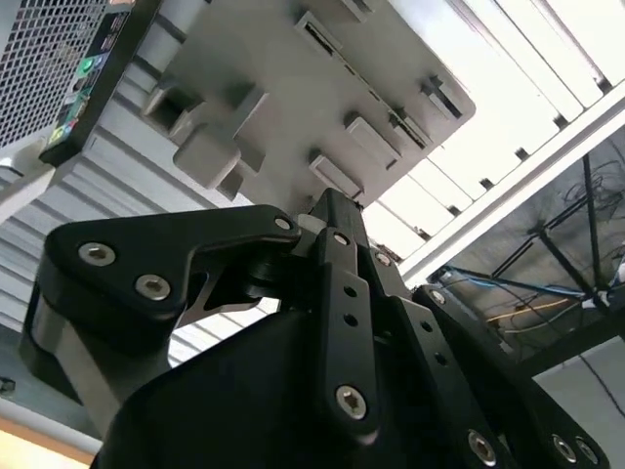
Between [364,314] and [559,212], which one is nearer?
[364,314]

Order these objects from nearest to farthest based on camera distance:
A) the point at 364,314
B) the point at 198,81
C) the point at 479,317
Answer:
the point at 364,314, the point at 198,81, the point at 479,317

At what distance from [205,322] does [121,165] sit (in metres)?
0.217

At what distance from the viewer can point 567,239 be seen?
4.325ft

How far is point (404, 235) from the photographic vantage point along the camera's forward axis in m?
0.408

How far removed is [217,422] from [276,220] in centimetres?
6.6

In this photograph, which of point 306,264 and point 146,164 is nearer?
point 306,264

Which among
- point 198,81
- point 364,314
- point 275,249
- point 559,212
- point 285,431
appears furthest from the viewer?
point 559,212

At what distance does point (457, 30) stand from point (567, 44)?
0.090 metres

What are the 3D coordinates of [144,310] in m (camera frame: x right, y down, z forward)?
(-0.030, 0.014, 0.068)

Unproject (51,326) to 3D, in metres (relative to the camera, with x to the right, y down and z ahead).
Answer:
(-0.051, 0.019, 0.075)

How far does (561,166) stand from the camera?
35.7 centimetres

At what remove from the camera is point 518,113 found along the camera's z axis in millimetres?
336

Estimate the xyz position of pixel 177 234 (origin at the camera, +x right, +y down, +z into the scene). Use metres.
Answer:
(-0.031, 0.001, 0.090)

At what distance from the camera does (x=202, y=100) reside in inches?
13.15

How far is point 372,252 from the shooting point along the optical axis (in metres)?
0.133

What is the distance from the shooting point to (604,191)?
1229mm

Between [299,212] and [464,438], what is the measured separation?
1.082 feet

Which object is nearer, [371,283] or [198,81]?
[371,283]

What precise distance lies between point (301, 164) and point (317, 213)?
0.681ft

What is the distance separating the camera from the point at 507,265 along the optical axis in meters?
1.331

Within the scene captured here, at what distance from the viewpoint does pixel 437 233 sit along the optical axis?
1.329ft
